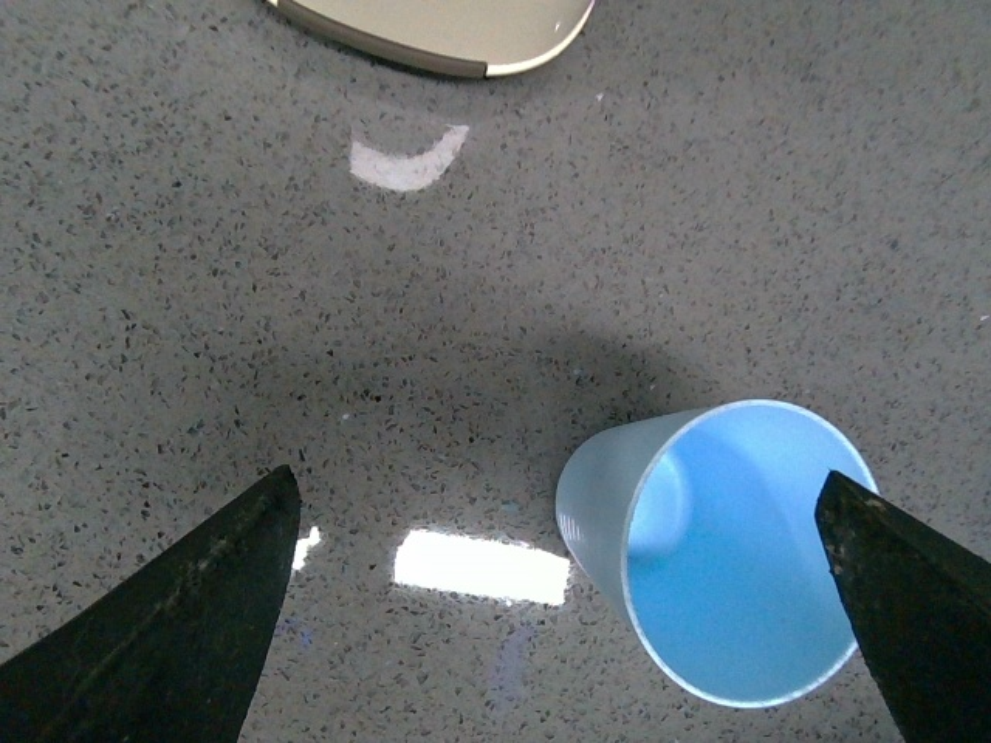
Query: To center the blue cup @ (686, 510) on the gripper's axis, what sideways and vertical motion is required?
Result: right 2.5 in and down 3.7 in
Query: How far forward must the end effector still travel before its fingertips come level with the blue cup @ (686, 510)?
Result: 3.9 in
